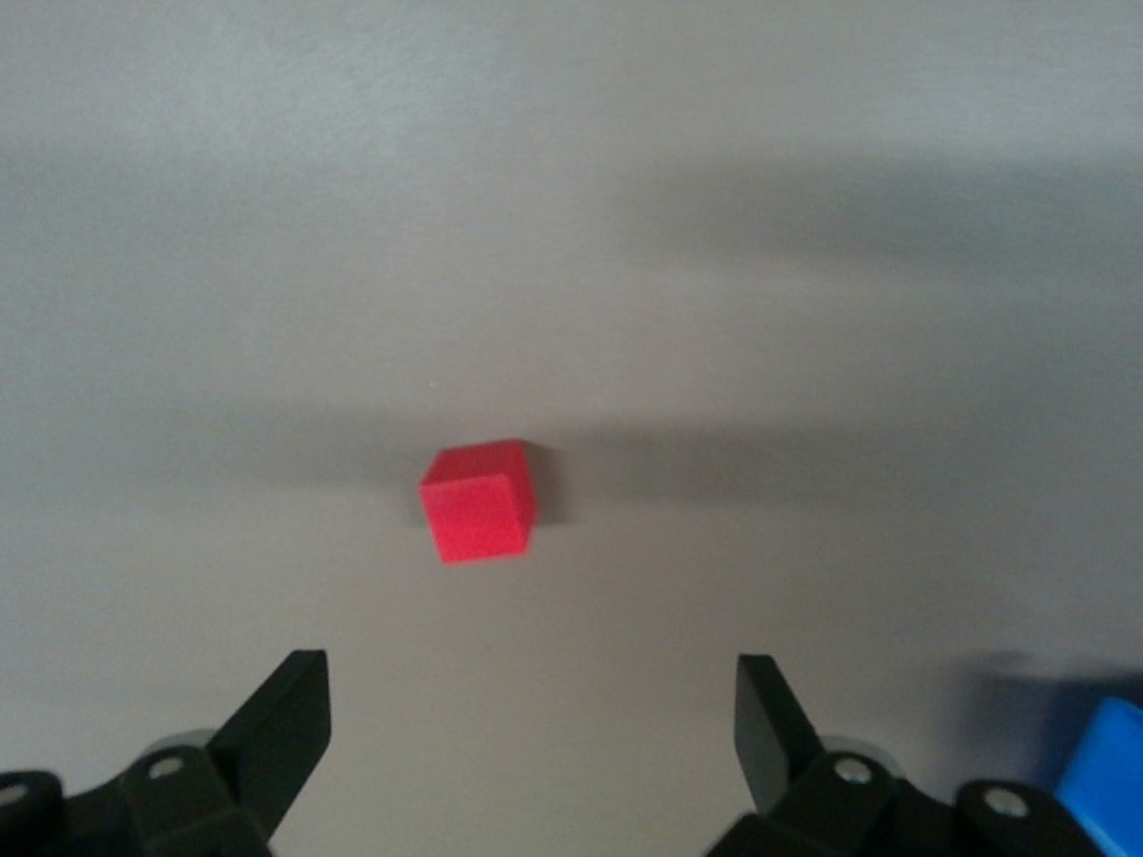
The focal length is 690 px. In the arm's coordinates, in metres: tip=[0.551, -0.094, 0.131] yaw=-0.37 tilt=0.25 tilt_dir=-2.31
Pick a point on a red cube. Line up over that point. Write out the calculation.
Red cube: at (477, 500)
Spot straight below the gripper: (579, 490)
Error right in the image ≈ -0.034 m
Error up in the image ≈ 0.009 m
Image right, in the arm's axes = (cos(yaw), sin(yaw)) = (cos(-0.37), sin(-0.37)) = (0.932, -0.362)
Image up, in the arm's axes = (-sin(yaw), cos(yaw)) = (0.362, 0.932)
Move = error right * image right + error up * image up = -0.034 * (0.932, -0.362) + 0.009 * (0.362, 0.932) = (-0.028, 0.021) m
Target = tip + move = (0.551, -0.094) + (-0.028, 0.021) = (0.523, -0.073) m
Distance to move = sqrt((-0.028)^2 + 0.021^2) = 0.035 m
Lined up to begin with (within 0.02 m)? 0.035 >= 0.02, so no
